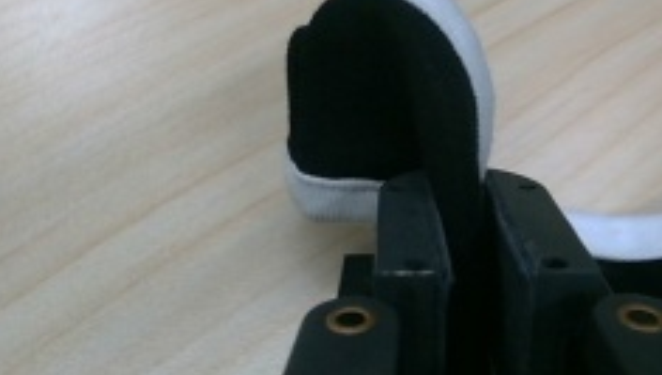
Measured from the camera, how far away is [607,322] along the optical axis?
0.215 ft

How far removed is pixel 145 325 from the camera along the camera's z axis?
0.126 m

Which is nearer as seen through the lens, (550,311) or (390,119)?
(550,311)

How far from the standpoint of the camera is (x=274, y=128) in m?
0.144

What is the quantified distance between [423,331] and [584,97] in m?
0.093

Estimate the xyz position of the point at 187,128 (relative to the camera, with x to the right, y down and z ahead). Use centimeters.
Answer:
(-3.2, -1.4, 14.6)

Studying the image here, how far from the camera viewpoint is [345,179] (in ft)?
0.368

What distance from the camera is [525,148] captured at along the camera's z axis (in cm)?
13.8

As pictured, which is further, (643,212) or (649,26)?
(649,26)

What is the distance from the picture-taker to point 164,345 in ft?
0.408

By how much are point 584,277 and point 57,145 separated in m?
0.121

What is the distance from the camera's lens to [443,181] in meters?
0.089

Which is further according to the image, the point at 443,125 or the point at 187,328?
the point at 187,328

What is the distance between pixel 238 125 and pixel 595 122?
8.4 centimetres

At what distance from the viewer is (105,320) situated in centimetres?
12.8

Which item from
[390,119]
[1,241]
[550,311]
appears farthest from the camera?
[1,241]

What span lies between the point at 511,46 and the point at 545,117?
22 mm

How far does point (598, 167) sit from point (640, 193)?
11mm

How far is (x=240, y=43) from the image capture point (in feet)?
0.511

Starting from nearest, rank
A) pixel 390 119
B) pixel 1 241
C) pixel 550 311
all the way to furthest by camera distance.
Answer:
pixel 550 311 < pixel 390 119 < pixel 1 241

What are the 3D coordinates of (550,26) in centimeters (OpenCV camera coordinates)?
(5.7, -4.2, 15.2)

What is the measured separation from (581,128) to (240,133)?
3.14 inches

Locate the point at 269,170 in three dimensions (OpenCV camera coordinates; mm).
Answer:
(-13, -4, 139)
